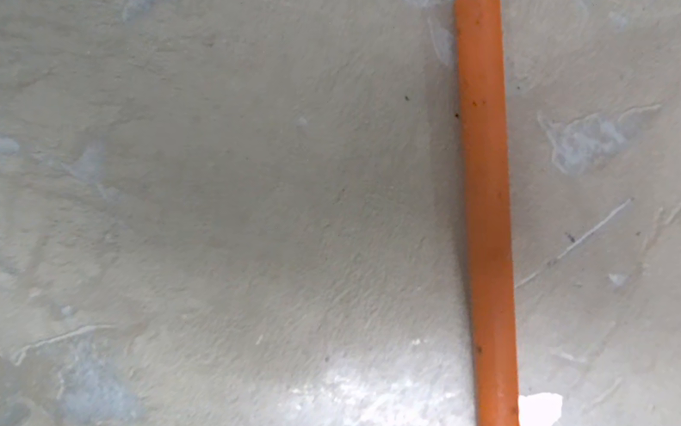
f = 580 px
the surface at 107,256 to the surface at 208,33 dist (centimeters) = 5.6
the surface at 208,33 observed depth (centimeters) = 14.2
measured depth of the surface at 10,181 (centimeters) = 15.3
the surface at 114,413 camera distance (centimeters) = 15.9
straight-line distance the surface at 610,108 to the surface at 16,14 (centimeters) = 13.9
the surface at 107,256 camera depth (centimeters) = 15.3
Euclidean the surface at 60,424–the surface at 114,413 (centimeters) = 1.3
closer to viewer the surface at 610,108 vs the surface at 60,424 = surface at 610,108
